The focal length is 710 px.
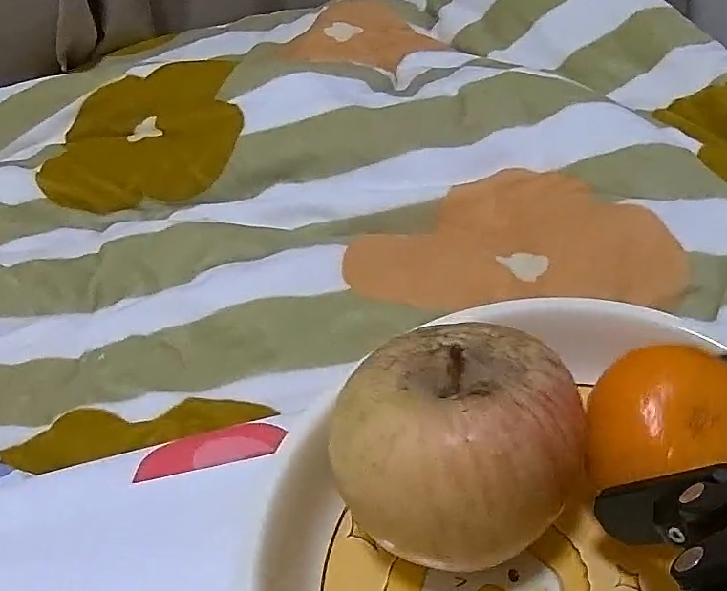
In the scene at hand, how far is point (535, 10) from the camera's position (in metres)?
0.894

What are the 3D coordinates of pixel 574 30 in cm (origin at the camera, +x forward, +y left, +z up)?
(86.6, -27.4, 35.9)

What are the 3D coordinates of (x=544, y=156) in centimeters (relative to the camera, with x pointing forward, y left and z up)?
(66.7, -17.2, 13.9)

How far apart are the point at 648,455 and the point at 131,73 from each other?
2.755 feet

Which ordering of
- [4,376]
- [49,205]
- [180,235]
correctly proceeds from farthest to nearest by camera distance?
[49,205], [180,235], [4,376]

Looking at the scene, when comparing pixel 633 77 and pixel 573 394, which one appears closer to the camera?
pixel 573 394

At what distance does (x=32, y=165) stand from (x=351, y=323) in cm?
51.1

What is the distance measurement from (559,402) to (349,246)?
0.444m

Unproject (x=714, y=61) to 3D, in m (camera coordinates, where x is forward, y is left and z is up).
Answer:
(0.791, -0.436, 0.317)

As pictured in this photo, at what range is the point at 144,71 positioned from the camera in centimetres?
85.6

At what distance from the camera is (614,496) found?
177 mm

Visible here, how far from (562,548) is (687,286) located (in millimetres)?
407

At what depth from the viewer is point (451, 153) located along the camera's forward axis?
0.679 meters

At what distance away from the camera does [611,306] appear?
0.802ft

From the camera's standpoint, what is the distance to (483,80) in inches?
28.81

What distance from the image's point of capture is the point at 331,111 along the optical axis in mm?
711

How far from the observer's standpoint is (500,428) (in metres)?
0.175

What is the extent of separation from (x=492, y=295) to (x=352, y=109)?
0.888 ft

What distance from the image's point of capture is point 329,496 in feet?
0.718

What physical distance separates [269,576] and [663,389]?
0.416ft

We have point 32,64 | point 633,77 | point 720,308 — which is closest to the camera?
point 720,308

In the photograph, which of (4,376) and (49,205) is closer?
(4,376)

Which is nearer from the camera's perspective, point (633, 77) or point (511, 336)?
point (511, 336)
